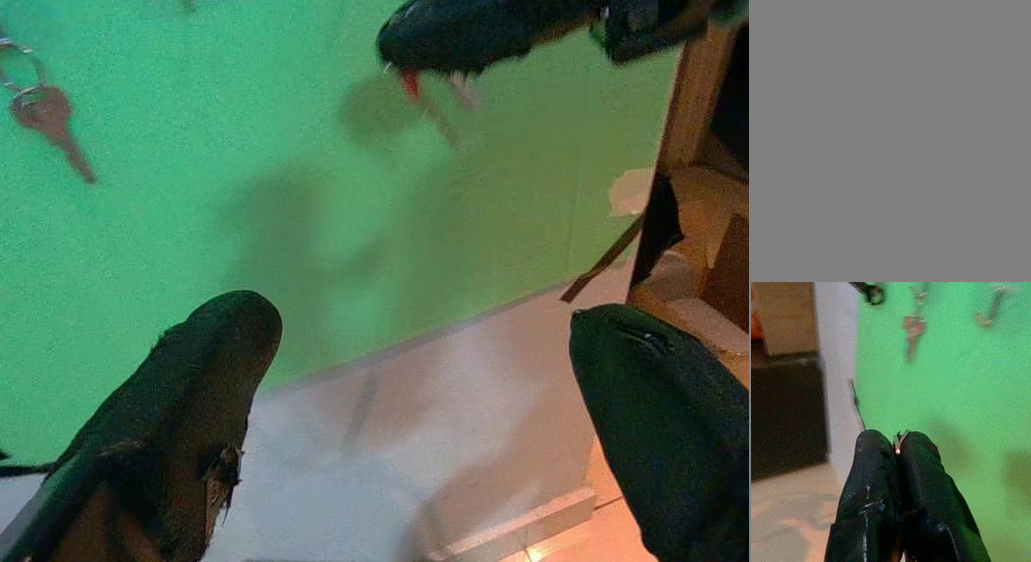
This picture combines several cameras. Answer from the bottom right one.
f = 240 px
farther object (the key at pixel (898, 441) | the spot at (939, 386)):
The spot at (939, 386).
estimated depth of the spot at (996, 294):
6.4 inches.
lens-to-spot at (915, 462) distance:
2.9 inches.
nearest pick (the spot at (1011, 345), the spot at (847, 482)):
The spot at (847, 482).
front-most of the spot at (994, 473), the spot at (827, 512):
The spot at (994, 473).
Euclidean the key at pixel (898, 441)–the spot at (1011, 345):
4.6 inches.
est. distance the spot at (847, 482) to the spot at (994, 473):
6.0 inches.
